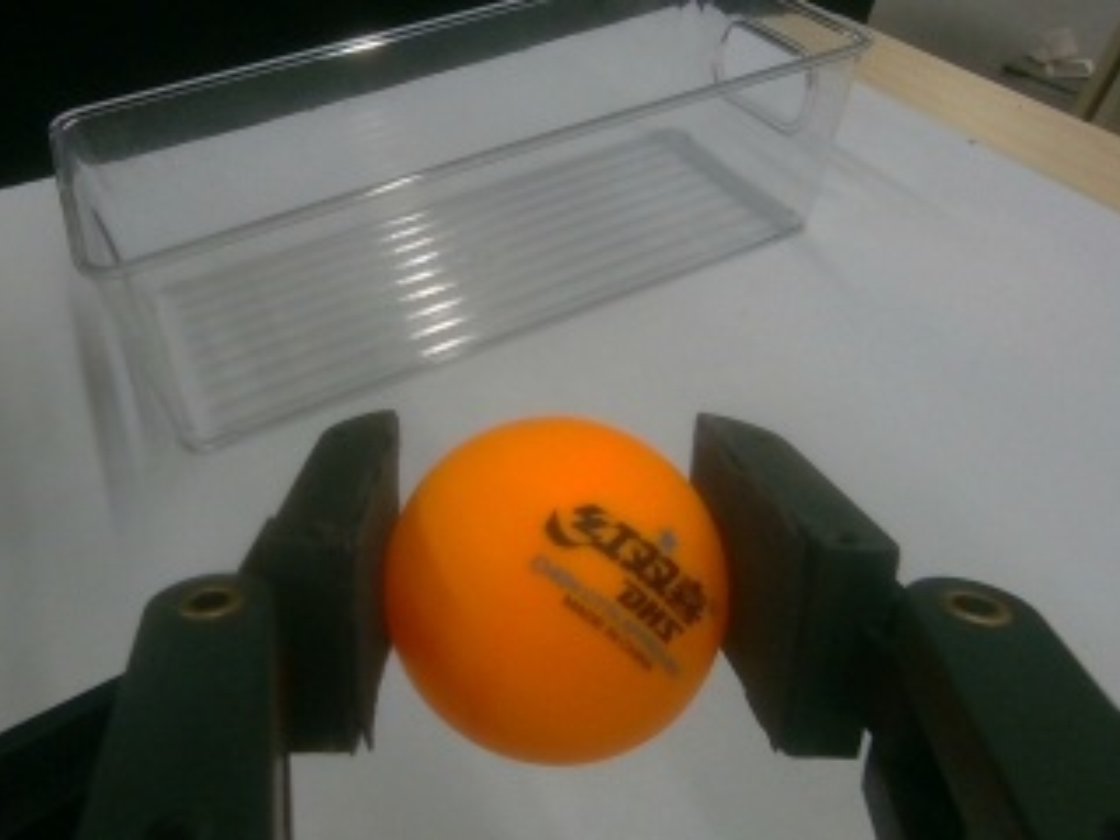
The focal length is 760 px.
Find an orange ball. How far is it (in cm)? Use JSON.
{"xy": [554, 572], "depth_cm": 6.6}
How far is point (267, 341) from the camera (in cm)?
23.1
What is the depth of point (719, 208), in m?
0.27
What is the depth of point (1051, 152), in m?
0.37
